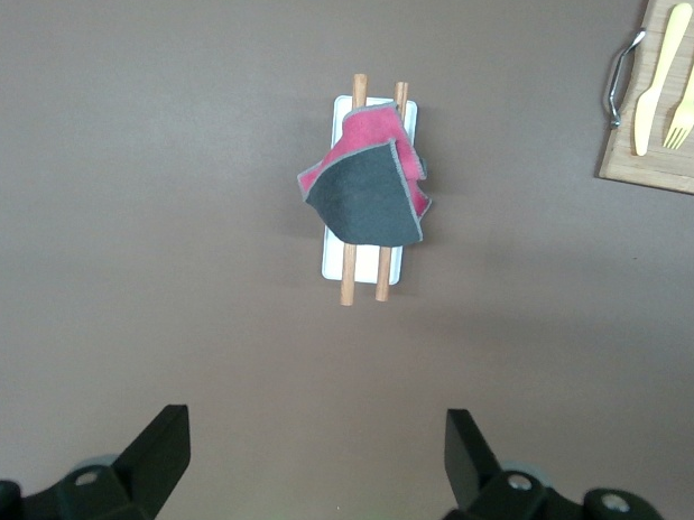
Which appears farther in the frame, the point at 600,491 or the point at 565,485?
the point at 565,485

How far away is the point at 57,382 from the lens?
646 mm

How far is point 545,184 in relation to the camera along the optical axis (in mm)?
569

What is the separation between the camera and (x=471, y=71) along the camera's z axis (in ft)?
1.809

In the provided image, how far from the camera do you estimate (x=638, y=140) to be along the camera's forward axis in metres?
0.542

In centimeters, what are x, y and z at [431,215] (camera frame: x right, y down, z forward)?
(11.2, -5.9, 58.3)

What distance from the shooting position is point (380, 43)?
0.551 m

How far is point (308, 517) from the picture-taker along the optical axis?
2.182ft

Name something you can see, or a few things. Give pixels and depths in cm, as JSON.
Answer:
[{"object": "cloth", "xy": [371, 191], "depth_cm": 43.0}]

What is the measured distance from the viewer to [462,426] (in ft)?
0.438

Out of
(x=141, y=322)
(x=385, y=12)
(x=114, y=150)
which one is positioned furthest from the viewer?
(x=141, y=322)

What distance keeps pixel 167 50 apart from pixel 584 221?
0.590m

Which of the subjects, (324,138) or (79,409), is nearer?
(324,138)

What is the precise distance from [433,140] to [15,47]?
0.560 metres

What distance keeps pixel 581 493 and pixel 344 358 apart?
1.345ft

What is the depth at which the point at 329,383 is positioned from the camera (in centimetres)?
62.7

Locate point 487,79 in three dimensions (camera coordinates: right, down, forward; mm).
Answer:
(177, -229, 552)

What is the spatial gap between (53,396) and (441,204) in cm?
64.1
